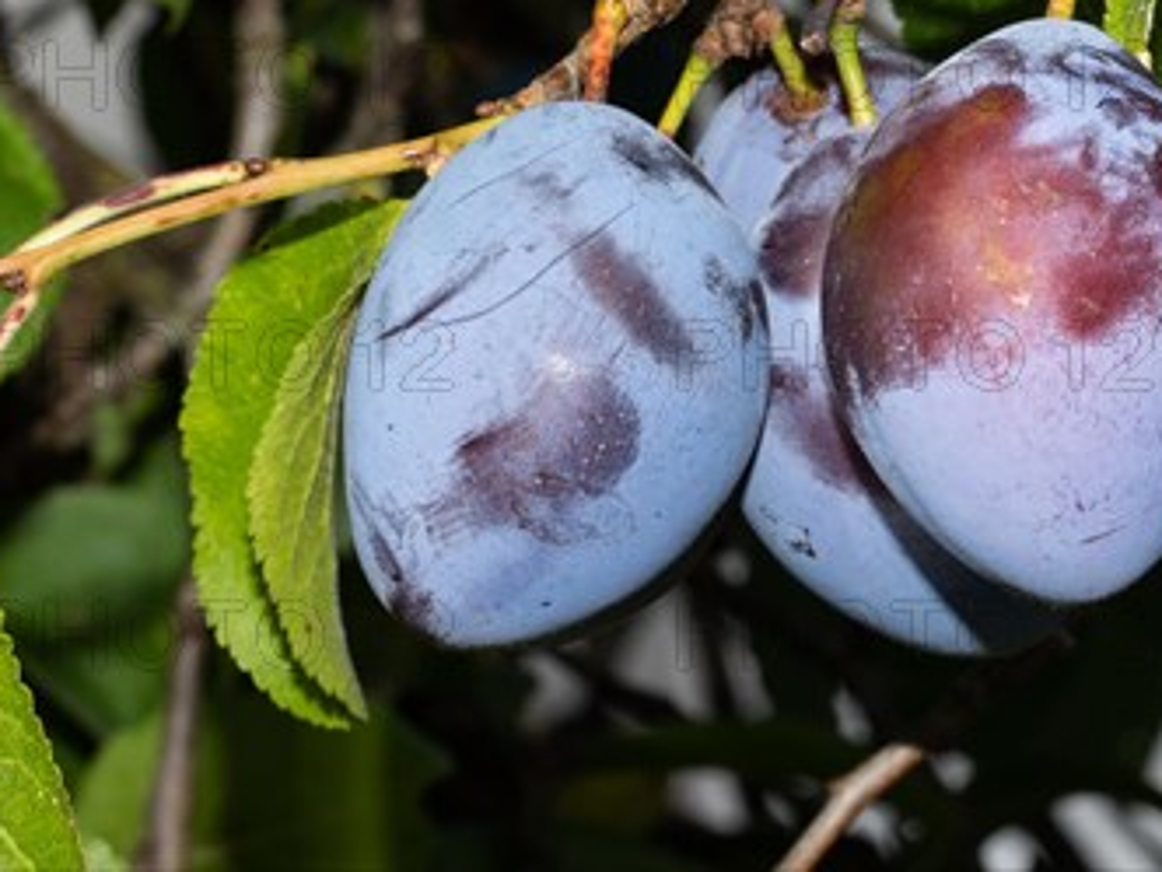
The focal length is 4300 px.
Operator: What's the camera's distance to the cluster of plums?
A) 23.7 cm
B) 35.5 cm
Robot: B
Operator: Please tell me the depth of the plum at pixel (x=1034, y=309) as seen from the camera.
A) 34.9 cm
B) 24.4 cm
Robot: A
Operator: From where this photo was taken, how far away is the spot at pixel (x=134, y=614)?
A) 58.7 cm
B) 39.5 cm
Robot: A
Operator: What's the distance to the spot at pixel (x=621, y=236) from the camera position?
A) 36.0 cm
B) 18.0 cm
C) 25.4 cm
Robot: A
